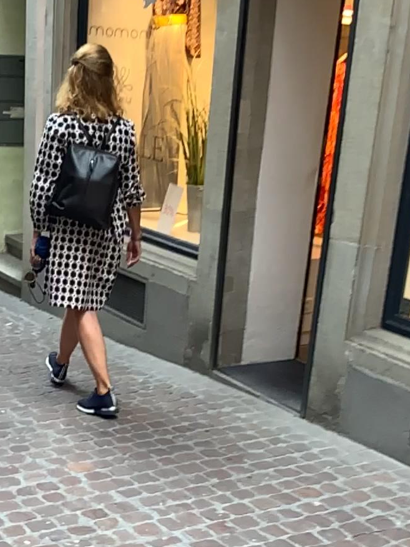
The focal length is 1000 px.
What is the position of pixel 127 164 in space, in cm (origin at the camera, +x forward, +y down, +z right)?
(447, -48, -34)

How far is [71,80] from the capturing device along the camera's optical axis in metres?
4.45

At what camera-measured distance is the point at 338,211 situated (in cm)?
433

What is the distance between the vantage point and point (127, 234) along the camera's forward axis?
15.1ft

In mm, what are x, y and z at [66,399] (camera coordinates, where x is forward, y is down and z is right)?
(4731, 597, -661)

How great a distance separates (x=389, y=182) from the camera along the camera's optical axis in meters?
4.20

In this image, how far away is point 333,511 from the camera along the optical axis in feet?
11.7

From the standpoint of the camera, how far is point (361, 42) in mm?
4196

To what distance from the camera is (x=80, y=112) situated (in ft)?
14.5

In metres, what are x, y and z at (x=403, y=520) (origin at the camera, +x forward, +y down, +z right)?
(3.50, 0.86, 0.70)

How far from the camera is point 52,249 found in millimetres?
4471

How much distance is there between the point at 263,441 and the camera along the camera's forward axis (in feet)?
14.0
